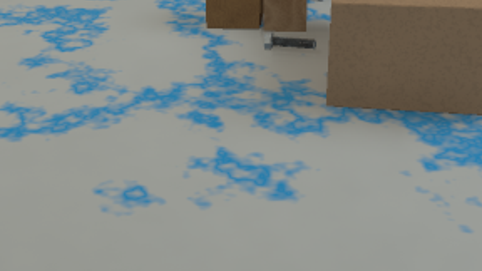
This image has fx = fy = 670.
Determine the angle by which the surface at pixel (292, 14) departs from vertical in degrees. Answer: 0
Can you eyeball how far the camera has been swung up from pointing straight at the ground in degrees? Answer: 64
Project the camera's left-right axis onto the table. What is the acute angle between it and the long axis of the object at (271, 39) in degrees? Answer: 16
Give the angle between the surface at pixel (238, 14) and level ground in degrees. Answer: 90
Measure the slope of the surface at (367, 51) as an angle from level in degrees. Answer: 90
